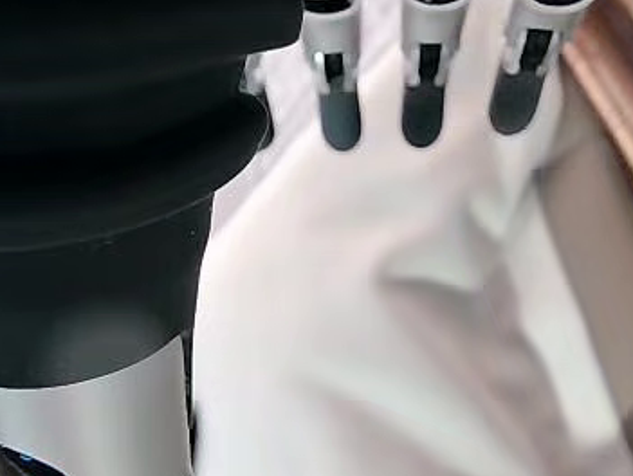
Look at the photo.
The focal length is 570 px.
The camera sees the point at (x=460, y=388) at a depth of 34.9 cm.
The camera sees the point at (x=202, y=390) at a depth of 39.8 cm.
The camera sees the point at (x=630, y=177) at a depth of 40.1 cm.
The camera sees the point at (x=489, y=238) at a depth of 41.3 cm.
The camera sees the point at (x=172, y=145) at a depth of 5.7 cm.
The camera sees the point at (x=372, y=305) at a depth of 36.5 cm.
